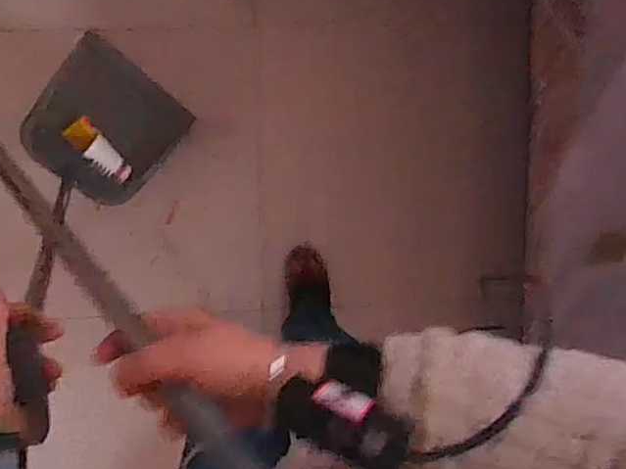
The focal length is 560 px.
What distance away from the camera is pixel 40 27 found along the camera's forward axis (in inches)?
52.62

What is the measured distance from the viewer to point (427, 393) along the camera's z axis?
0.304m

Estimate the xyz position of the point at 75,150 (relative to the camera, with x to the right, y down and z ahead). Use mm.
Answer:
(-420, -149, 975)

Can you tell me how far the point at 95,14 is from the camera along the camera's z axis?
1.328 meters

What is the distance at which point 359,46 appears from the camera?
133.6cm

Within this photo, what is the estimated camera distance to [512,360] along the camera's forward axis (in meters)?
0.313

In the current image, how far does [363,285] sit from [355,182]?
278mm

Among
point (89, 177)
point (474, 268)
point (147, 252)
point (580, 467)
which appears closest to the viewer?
point (580, 467)

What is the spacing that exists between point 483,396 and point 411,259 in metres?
1.154

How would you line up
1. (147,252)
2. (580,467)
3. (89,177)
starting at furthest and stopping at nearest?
1. (147,252)
2. (89,177)
3. (580,467)

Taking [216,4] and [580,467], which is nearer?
[580,467]

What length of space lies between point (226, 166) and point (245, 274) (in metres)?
0.250

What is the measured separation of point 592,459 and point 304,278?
36.51 inches

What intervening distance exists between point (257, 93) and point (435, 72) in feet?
1.362

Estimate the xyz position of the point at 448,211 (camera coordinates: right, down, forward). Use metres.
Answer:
(0.332, -0.055, 1.380)

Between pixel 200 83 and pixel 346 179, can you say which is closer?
pixel 200 83

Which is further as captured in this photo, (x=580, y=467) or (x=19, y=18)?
(x=19, y=18)

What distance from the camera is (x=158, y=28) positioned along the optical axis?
4.333ft

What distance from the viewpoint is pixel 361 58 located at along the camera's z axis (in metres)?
1.352

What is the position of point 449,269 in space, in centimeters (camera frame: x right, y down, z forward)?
(33.9, 8.8, 139.3)

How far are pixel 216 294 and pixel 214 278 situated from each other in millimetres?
36

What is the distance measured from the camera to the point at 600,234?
0.731m

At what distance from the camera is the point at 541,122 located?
1.028 meters
